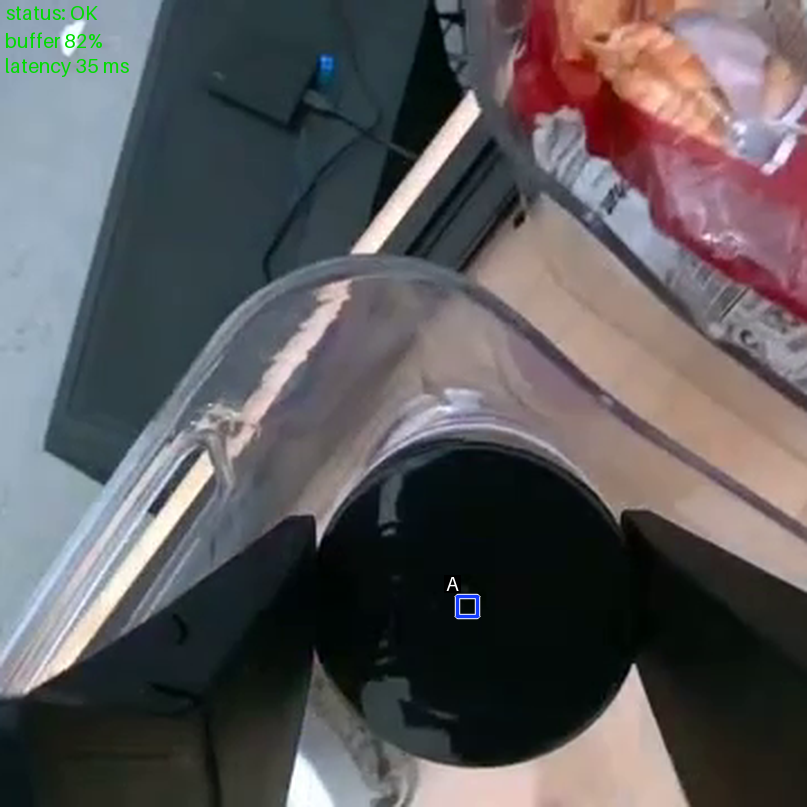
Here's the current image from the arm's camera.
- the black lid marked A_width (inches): 1.5
